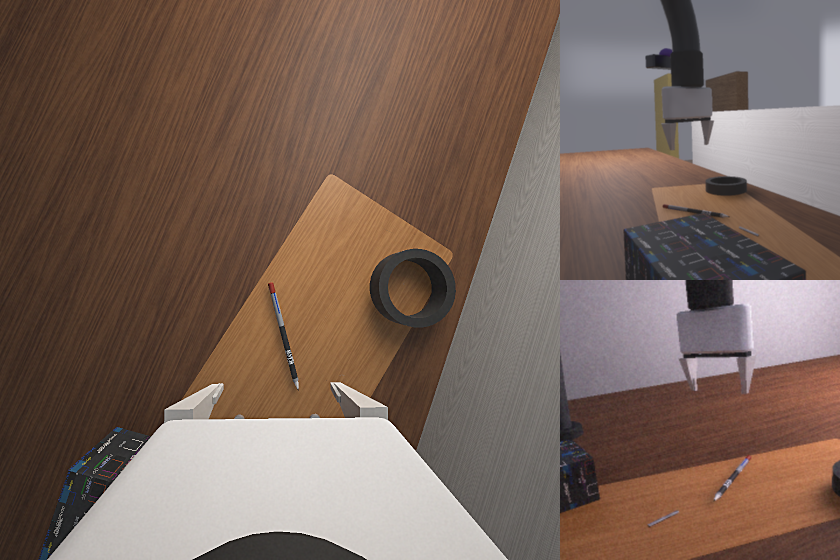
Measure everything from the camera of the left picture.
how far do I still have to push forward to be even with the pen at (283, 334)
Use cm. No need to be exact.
12
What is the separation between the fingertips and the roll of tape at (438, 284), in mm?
255
